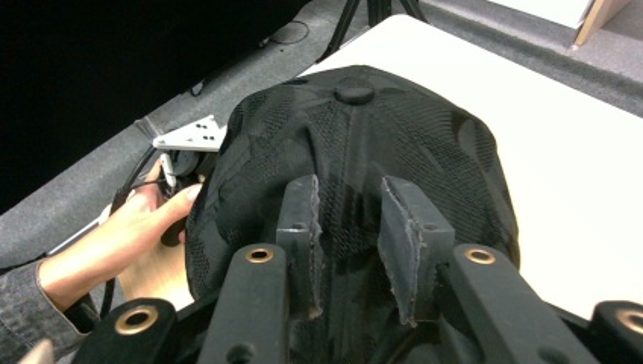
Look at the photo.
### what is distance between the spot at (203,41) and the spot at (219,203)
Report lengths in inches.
59.5

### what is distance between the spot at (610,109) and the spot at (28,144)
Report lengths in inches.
68.2

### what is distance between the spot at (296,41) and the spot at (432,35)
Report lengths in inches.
50.5

